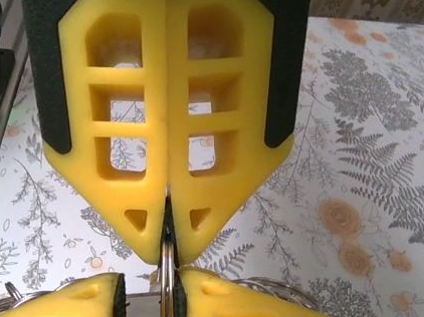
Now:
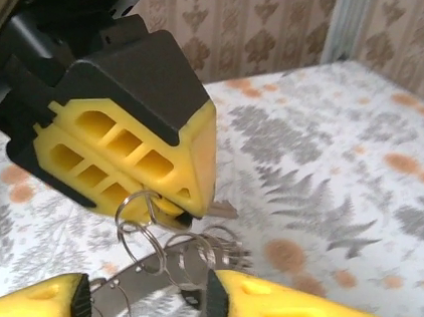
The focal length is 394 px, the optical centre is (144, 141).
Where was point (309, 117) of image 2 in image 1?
[415, 82]
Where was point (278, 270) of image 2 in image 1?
[328, 231]
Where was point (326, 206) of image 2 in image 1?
[400, 181]
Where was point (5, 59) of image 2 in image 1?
moved
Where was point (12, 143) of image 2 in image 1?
moved
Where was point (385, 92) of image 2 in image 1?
out of view
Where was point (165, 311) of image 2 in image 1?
hidden
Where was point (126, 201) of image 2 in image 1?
moved
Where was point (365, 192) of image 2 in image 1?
out of view
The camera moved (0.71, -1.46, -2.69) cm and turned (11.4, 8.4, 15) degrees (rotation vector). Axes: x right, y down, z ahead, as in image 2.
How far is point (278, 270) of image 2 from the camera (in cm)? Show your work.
Same point in image 1: (328, 231)
Lens distortion: small
Corrected for the turn = (328, 231) rotated by (-11.4, -8.4, -15) degrees = (296, 265)
Shift in x = 296 - 278 = 18 px
Pixels from centre = 296 - 144 = 152 px
Depth = (focal length * move right - pixels from centre * move ahead) / shift = (394 * 0.71 - 152 * (-2.69)) / 18 = (279.74 - (-408.88)) / 18 = 688.62 / 18 = 38.3 cm
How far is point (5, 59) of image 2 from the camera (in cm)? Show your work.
Same point in image 1: it moved, so can't triangulate
Depth ≈ 11.3 cm
